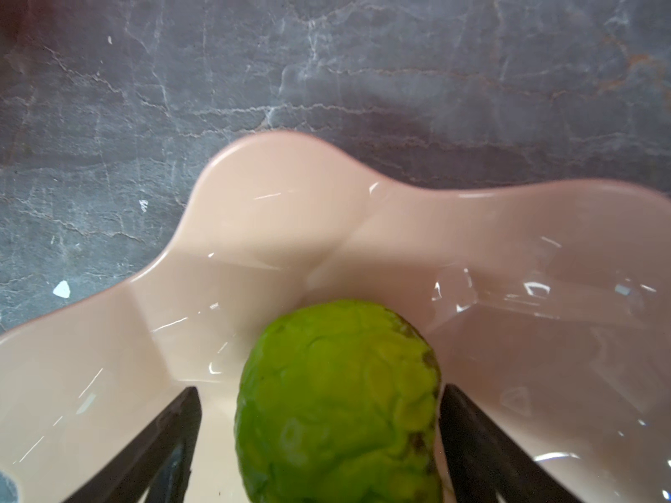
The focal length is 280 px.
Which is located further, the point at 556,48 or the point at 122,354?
the point at 556,48

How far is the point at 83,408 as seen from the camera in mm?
89

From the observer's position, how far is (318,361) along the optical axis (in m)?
0.08

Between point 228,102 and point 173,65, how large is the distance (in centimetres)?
3.3

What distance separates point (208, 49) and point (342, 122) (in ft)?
0.24

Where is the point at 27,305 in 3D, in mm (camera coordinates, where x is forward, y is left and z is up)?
(134, 159, -26)

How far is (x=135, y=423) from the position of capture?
0.10 m

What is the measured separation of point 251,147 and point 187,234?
32 millimetres

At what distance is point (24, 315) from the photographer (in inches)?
5.28

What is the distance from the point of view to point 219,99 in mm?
134

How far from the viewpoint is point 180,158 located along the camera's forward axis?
13.4 centimetres

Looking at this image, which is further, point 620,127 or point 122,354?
point 620,127

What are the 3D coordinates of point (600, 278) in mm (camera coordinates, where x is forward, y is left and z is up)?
(90, -78, -7)

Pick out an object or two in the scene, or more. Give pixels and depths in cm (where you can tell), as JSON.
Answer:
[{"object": "green ball", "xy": [338, 405]}, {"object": "peach dish", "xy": [289, 218], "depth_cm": 8.3}]

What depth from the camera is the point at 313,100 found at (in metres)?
0.14

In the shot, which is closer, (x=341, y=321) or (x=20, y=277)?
(x=341, y=321)

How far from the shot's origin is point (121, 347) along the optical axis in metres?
0.09

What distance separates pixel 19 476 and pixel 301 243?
0.11 m
